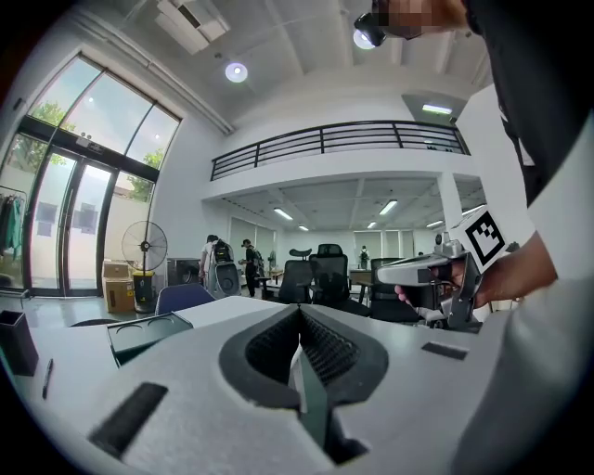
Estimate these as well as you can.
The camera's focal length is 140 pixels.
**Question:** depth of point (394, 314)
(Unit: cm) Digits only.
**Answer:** 117

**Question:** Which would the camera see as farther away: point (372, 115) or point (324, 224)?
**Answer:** point (324, 224)

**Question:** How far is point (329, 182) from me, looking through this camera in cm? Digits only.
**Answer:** 302

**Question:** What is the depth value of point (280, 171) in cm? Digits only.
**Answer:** 265

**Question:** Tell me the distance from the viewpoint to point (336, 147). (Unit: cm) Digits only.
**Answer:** 252

